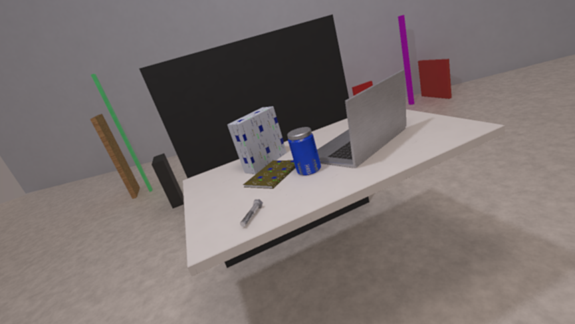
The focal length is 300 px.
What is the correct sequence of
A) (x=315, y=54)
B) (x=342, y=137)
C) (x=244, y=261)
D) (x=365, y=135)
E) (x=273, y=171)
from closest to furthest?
1. (x=365, y=135)
2. (x=273, y=171)
3. (x=342, y=137)
4. (x=315, y=54)
5. (x=244, y=261)

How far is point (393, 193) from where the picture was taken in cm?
198.9

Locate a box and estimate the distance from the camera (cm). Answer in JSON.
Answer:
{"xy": [257, 139], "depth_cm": 106.7}

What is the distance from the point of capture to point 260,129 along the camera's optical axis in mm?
1077

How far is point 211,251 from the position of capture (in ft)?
2.316

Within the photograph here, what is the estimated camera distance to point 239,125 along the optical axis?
1004mm

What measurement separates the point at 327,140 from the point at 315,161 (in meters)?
0.280

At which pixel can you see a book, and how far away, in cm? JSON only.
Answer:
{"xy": [271, 175], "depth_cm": 99.7}

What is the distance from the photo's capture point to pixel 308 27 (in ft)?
5.054

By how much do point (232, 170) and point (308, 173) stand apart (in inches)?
14.23

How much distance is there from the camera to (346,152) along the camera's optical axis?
0.993 metres

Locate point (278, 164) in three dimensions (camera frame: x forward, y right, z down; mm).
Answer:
(1069, -33, 9)

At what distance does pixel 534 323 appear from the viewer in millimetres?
1028

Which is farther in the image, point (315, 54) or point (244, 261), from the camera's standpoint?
point (244, 261)

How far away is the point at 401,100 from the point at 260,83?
762 mm

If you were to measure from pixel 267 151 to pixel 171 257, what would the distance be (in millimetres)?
1340

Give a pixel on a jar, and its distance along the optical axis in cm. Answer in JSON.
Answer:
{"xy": [304, 151], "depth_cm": 90.8}

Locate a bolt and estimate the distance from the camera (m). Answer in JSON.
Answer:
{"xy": [251, 213], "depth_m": 0.789}

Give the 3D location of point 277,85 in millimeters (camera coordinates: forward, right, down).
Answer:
(1568, -52, -397)

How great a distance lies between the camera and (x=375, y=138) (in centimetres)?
94.5

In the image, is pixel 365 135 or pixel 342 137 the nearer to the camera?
pixel 365 135
